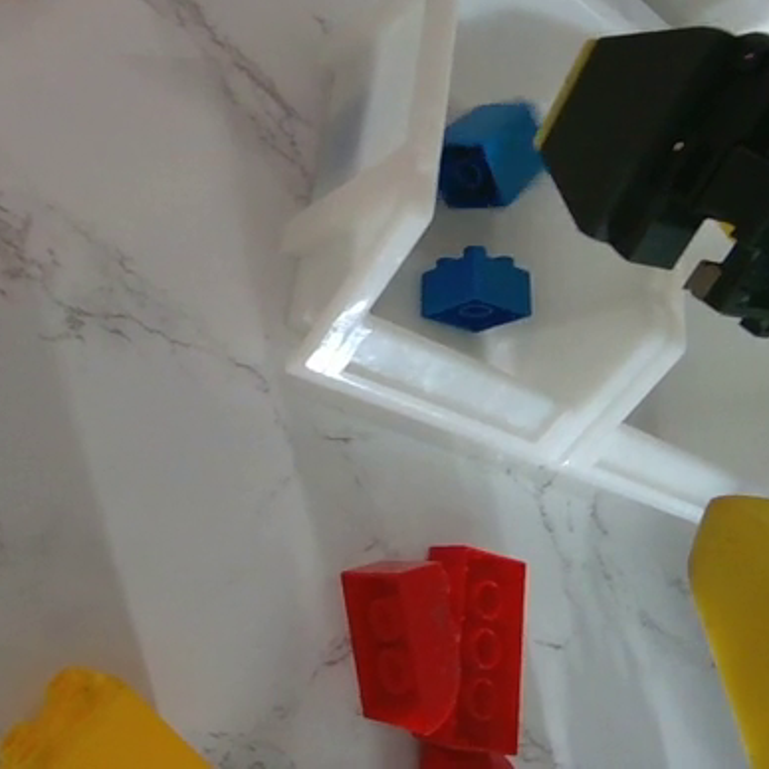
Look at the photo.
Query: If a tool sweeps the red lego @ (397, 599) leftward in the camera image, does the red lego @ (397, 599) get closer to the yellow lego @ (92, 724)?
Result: Yes.
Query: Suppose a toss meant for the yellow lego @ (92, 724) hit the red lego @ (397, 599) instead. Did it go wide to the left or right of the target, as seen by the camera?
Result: Right.
